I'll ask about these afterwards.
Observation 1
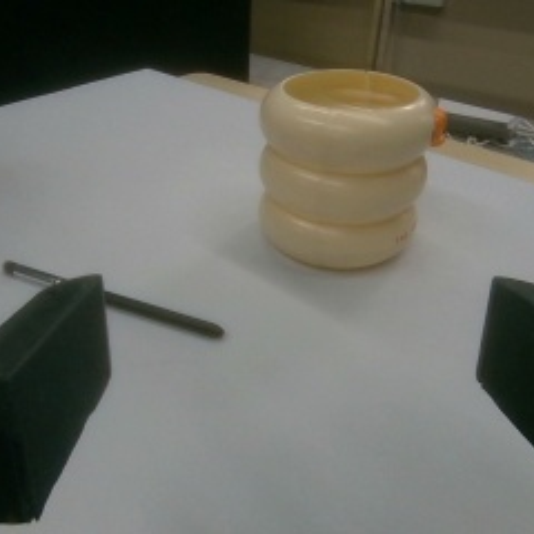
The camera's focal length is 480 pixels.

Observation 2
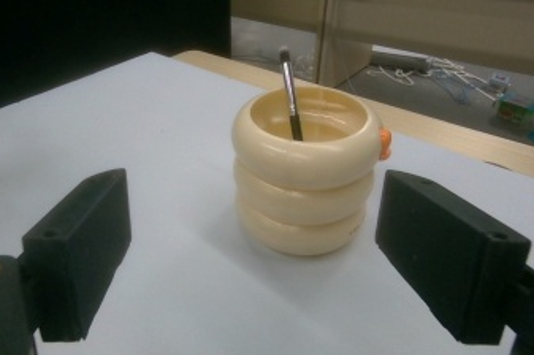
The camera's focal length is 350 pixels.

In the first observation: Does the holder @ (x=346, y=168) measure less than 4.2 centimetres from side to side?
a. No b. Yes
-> a
